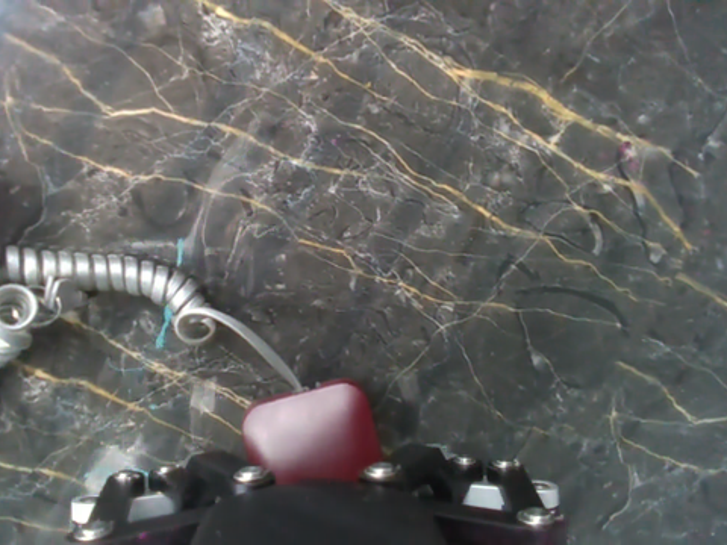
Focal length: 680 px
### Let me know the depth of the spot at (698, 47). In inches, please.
10.1 in

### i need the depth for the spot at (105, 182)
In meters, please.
0.237 m

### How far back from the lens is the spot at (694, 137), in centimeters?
26.1 cm

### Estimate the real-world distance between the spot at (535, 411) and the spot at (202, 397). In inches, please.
5.1 in

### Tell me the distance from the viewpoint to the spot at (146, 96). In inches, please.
9.2 in

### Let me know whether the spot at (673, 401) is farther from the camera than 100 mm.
yes

